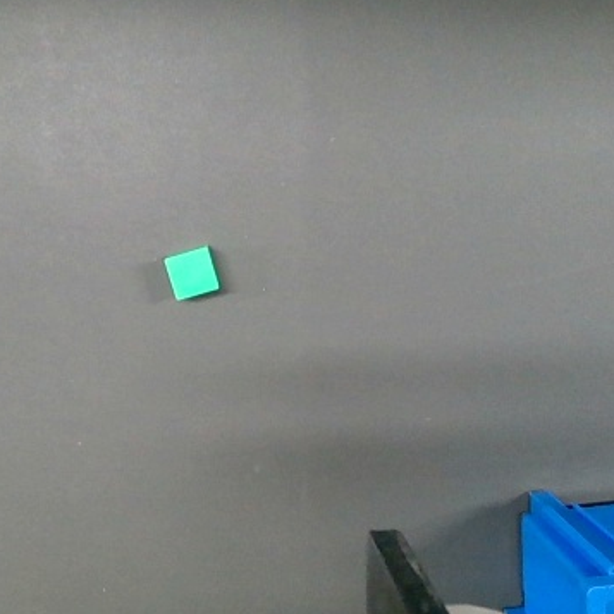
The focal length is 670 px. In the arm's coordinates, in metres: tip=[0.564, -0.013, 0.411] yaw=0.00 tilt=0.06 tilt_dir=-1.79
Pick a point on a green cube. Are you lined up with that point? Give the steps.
Green cube: at (190, 270)
Going straight down, the gripper lands at: (211, 328)
Gap right in the image ≈ -0.016 m
Gap up in the image ≈ 0.051 m
Image right, in the arm's axes = (cos(yaw), sin(yaw)) = (cos(0.00), sin(0.00)) = (1.000, 0.000)
Image up, in the arm's axes = (-sin(yaw), cos(yaw)) = (0.000, 1.000)
Move = gap right × image right + gap up × image up = -0.016 × (1.000, 0.000) + 0.051 × (0.000, 1.000) = (-0.016, 0.051) m
New position = tip + move = (0.564, -0.013) + (-0.016, 0.051) = (0.548, 0.038) m
Length of the move = √((-0.016)² + 0.051²) = 0.053 m
Lined up (within 0.02 m)? 0.053 ≥ 0.02, so no
